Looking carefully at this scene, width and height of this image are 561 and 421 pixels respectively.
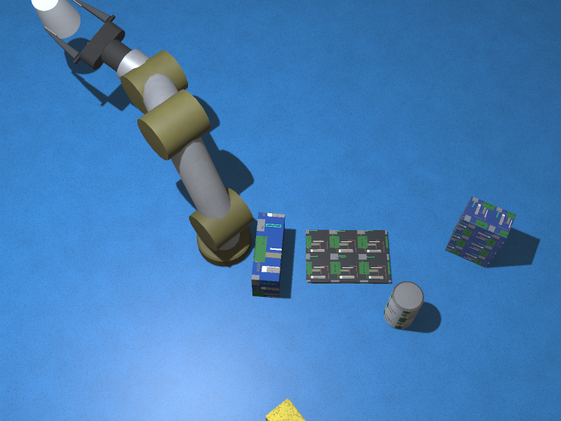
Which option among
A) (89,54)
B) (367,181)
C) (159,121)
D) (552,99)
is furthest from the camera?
(552,99)

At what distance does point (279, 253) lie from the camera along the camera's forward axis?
55.88 inches

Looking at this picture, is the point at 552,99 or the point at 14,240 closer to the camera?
the point at 14,240

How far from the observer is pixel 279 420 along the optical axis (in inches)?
52.11

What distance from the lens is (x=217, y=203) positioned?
1.368 m

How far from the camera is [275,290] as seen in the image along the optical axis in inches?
56.64

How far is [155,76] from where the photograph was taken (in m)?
1.338

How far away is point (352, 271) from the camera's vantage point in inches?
59.00

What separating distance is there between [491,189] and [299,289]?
1.775 feet

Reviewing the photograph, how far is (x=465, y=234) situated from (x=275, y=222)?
0.416m

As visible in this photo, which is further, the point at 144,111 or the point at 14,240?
the point at 14,240

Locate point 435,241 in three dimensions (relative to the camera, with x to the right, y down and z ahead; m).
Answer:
(0.364, 0.071, 1.547)

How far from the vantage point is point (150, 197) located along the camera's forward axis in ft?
5.235

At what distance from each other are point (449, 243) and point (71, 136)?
96.9 centimetres

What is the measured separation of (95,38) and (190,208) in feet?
1.451

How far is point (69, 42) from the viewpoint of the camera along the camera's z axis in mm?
1823

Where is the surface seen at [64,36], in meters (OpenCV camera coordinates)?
(-0.477, -0.384, 1.460)
